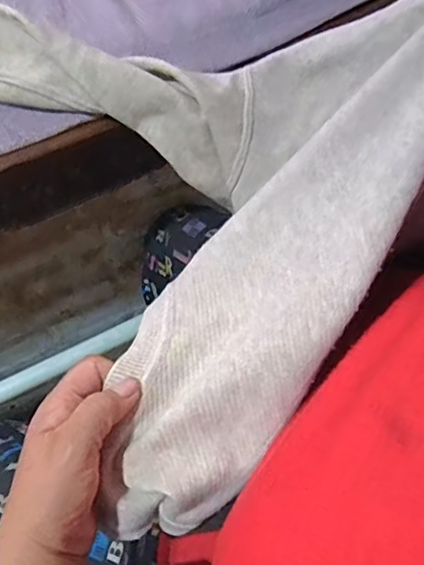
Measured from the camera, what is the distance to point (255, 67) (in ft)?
1.39

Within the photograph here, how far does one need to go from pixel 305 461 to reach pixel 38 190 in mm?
375

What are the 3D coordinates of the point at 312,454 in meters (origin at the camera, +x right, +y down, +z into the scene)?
(0.046, 0.079, 0.249)

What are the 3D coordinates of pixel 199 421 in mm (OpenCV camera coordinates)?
(-8, 86, 333)

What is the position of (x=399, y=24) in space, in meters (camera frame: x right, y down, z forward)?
(0.127, -0.176, 0.373)

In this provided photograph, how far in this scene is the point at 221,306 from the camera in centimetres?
37.6

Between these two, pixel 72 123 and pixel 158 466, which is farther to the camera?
pixel 72 123

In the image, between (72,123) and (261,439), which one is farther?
(72,123)

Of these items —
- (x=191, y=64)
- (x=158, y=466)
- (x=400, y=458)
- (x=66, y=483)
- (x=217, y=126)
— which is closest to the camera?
(x=400, y=458)

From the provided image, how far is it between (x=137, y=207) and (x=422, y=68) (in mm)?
419

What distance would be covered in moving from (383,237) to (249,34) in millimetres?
266

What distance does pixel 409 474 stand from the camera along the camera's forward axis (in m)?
0.22

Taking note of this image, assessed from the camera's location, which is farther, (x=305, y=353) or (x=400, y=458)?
(x=305, y=353)

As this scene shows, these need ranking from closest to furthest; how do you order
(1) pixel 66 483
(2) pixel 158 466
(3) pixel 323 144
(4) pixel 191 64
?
(1) pixel 66 483 → (2) pixel 158 466 → (3) pixel 323 144 → (4) pixel 191 64

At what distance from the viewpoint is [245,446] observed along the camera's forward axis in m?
0.33

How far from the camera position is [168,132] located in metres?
0.44

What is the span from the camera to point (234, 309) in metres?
0.37

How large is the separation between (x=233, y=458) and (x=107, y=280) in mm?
503

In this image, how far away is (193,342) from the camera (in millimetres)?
365

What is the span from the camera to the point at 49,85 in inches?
17.32

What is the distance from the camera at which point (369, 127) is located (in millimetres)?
354

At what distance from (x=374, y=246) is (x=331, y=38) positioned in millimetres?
170

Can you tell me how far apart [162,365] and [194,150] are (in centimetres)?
18.8
